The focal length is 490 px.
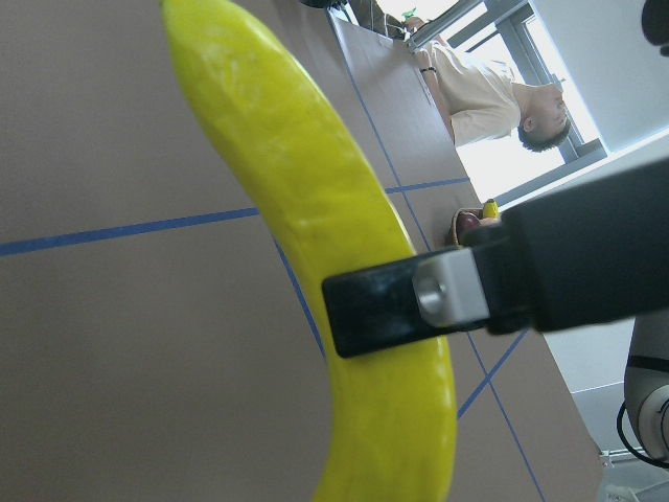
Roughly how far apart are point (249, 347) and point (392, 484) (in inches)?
16.31

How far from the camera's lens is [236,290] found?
545 millimetres

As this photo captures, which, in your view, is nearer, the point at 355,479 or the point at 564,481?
the point at 355,479

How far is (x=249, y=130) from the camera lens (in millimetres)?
140

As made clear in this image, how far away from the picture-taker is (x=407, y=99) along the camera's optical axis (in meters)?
1.149

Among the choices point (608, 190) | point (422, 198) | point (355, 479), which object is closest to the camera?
point (608, 190)

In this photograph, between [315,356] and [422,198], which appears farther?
[422,198]

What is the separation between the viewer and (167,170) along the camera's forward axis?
1.755 feet

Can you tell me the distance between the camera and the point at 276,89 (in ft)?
0.464

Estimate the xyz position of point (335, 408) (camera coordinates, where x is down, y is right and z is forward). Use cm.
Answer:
(4.4, 0.0, 13.7)

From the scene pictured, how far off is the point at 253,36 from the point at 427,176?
37.96 inches

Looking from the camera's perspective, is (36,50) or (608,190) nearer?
(608,190)

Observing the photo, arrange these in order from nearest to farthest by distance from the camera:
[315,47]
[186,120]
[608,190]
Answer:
1. [608,190]
2. [186,120]
3. [315,47]

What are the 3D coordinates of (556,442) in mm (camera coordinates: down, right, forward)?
(414, 484, 1056)

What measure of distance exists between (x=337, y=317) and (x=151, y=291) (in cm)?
38.9

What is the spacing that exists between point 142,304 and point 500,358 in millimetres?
777

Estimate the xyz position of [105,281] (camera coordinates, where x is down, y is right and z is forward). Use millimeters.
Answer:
(26, -206, 435)

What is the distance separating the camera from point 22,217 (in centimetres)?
40.2

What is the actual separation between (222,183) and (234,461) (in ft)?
1.030

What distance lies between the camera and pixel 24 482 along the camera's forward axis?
337mm

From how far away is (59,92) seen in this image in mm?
471

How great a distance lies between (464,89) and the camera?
192.4 centimetres

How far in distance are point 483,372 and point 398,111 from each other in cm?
58.6
